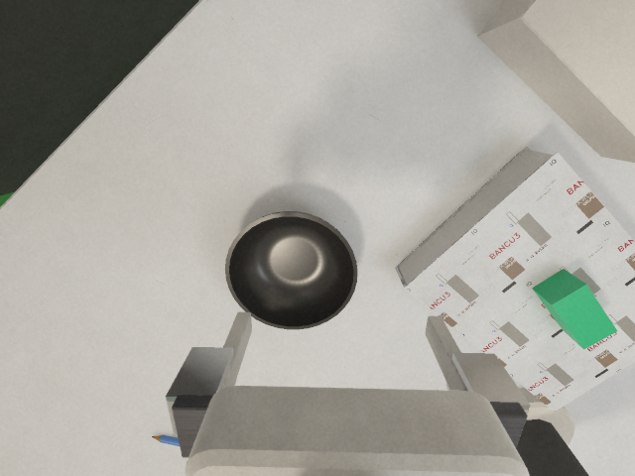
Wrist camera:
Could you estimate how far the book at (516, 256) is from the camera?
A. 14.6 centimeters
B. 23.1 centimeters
B
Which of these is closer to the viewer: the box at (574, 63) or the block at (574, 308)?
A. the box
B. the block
A
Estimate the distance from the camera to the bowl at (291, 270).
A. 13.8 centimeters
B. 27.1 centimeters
B
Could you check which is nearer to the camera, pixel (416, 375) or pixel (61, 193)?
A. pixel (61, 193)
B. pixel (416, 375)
A
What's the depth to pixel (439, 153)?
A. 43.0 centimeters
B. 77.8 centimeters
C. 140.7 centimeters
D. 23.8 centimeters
D
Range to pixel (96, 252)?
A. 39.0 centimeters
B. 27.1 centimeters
B
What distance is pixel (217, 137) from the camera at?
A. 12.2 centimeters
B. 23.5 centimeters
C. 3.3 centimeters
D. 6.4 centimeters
B
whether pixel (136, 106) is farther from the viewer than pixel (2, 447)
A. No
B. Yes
A
